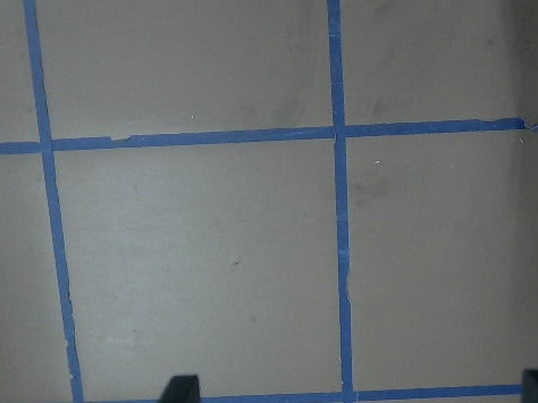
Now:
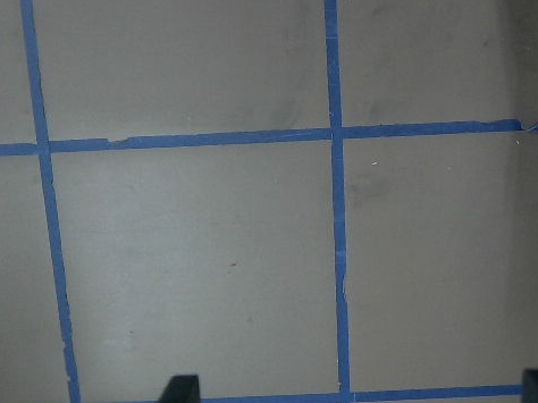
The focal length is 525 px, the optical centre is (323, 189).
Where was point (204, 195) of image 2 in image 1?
[207, 194]
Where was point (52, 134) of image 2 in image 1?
[55, 133]
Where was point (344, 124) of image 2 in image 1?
[347, 122]
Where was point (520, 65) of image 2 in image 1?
[524, 63]
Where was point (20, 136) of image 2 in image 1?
[24, 135]
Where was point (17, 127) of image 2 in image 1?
[20, 126]
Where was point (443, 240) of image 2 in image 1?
[446, 239]
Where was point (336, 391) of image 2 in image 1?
[338, 389]
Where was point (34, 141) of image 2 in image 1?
[37, 139]
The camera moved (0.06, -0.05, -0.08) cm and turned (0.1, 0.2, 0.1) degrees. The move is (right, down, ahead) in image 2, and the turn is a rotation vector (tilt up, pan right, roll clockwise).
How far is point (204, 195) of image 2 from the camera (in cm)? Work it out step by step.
Match in image 1: (207, 194)
Lens distortion: small
Without the rotation = (207, 194) rotated by (-0.1, -0.2, -0.1) degrees = (205, 195)
Shift in x = 205 - 204 = 1 px, too small to triangulate
Estimated depth ≈ 44.7 cm
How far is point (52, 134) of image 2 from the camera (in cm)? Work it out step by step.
Match in image 1: (55, 133)
Lens distortion: small
Without the rotation = (55, 133) rotated by (-0.1, -0.2, -0.1) degrees = (53, 134)
Shift in x = 53 - 52 = 1 px, too small to triangulate
Estimated depth ≈ 43.7 cm
